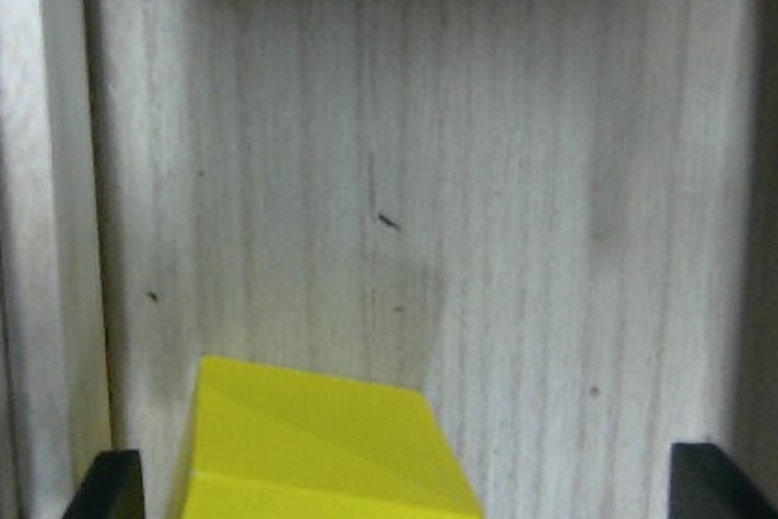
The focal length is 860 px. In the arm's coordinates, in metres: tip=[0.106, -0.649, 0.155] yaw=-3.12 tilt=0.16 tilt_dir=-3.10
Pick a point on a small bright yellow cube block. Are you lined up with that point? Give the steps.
Small bright yellow cube block: pixel (325, 492)
Spot straight below the gripper: (399, 465)
Offset right in the image ≈ -0.017 m
Offset up in the image ≈ 0.006 m, ignoring height (the point only appears below the landing spot because of the viewpoint)
Image right, in the arm's axes = (cos(yaw), sin(yaw)) = (cos(-3.12), sin(-3.12)) = (-1.000, -0.022)
Image up, in the arm's axes = (-sin(yaw), cos(yaw)) = (0.022, -1.000)
Move = offset right · image right + offset up · image up = -0.017 · (-1.000, -0.022) + 0.006 · (0.022, -1.000) = (0.017, -0.006) m
Goal = tip + move = (0.106, -0.649) + (0.017, -0.006) = (0.123, -0.655) m
Distance to move = √(0.017² + (-0.006)²) = 0.018 m
Lined up (within 0.02 m)? 0.018 < 0.02, so yes
